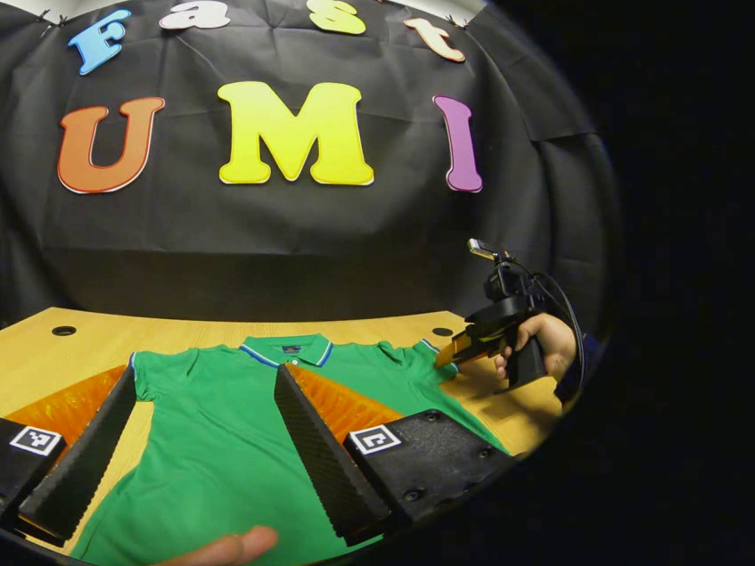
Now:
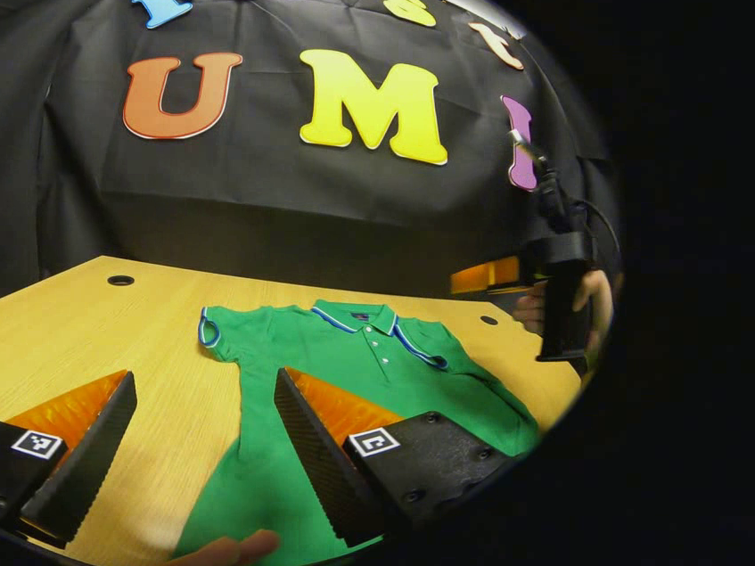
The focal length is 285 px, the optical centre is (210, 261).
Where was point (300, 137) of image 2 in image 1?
[220, 178]
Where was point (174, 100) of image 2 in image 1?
[102, 152]
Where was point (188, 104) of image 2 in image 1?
[115, 155]
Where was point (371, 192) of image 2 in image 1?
[294, 225]
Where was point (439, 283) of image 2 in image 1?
[376, 308]
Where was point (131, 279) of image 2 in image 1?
[73, 329]
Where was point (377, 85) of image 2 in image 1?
[295, 111]
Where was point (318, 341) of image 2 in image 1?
[239, 378]
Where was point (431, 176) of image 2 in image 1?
[359, 198]
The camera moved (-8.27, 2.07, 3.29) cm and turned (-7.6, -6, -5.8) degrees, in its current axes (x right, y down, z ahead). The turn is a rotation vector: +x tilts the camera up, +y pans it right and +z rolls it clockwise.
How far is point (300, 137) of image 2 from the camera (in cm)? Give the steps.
In image 1: (220, 178)
Lens distortion: too large to triangulate
Estimated depth ≈ 52.3 cm
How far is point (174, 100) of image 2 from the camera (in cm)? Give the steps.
In image 1: (102, 152)
Lens distortion: too large to triangulate
Estimated depth ≈ 57.2 cm
